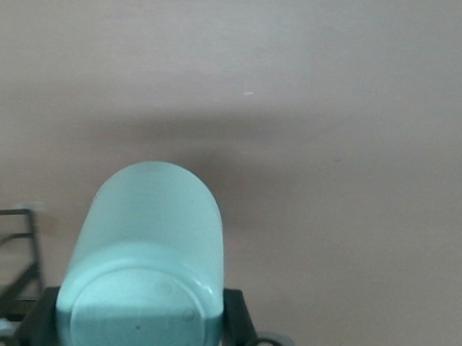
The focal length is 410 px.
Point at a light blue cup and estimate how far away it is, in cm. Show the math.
Pixel: (141, 298)
Edges: (65, 278), (222, 278)
Size in pixels = 222 - 65 = 157 px
Real size ≈ 5.3 cm
Depth = focal length * real size / size in pixels = 410 * 5.3 / 157 = 13.8 cm
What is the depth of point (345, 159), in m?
0.399
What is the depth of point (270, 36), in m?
0.380
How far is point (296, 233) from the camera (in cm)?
42.0
